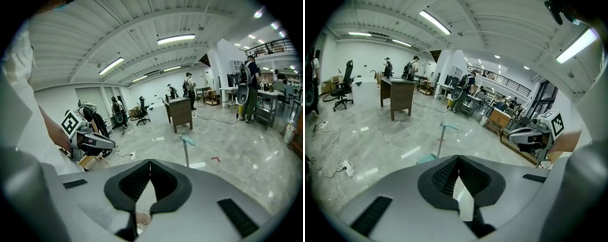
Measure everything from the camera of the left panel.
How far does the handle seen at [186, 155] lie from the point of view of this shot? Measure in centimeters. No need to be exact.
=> Close to 43 centimeters.
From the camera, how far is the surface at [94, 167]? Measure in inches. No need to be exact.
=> The depth is 46 inches.
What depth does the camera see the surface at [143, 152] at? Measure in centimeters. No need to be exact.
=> Depth: 135 centimeters.
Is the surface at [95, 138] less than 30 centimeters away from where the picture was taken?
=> yes
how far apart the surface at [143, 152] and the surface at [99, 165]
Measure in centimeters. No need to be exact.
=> approx 106 centimeters
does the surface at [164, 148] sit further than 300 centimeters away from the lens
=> no
